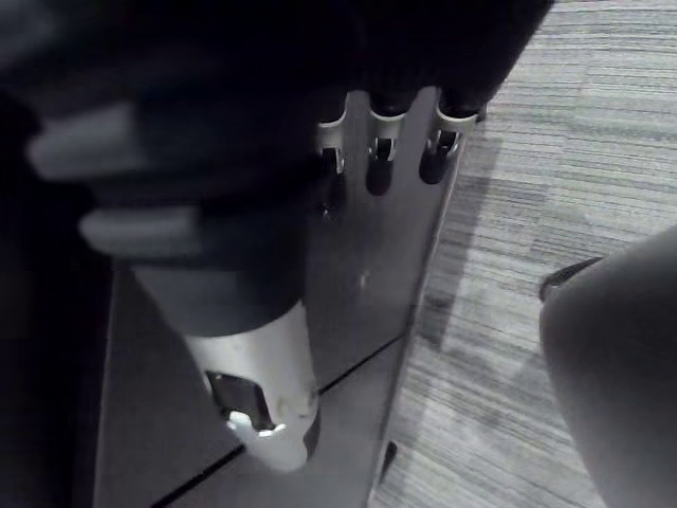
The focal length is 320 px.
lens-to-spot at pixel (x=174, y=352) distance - 12.6 cm
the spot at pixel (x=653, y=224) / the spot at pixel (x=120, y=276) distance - 70.0 cm
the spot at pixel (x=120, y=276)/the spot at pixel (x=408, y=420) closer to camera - The spot at pixel (x=120, y=276)
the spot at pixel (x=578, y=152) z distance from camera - 54.6 cm
